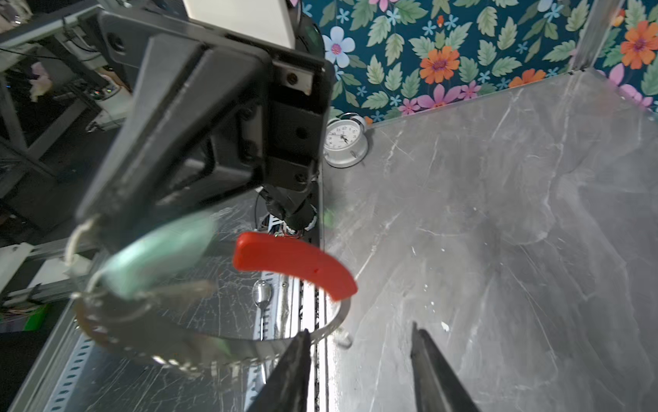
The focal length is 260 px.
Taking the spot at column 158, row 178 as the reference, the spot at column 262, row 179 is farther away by 5.9 centimeters.
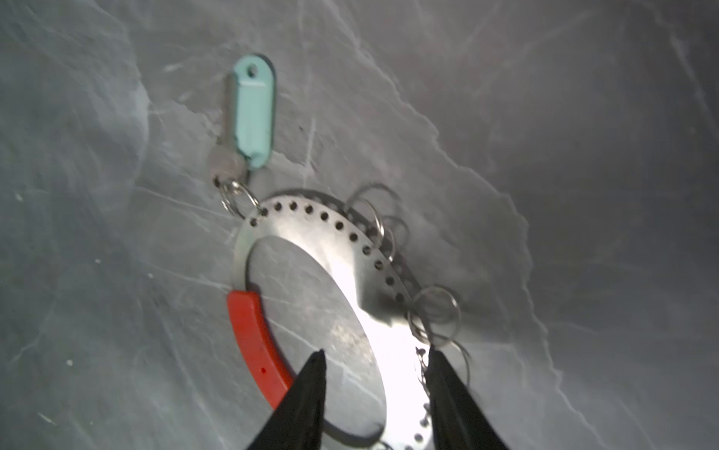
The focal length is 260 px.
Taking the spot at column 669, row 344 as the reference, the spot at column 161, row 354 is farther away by 6.8 centimeters.
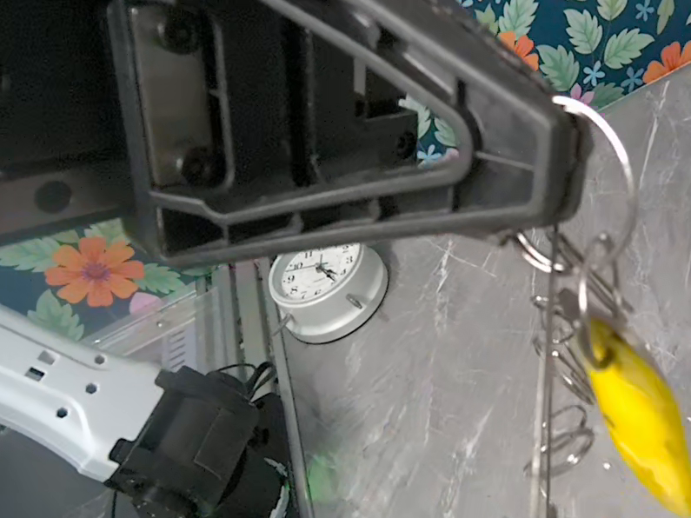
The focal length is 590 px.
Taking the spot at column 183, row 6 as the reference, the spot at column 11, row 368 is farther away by 32.2 centimeters.
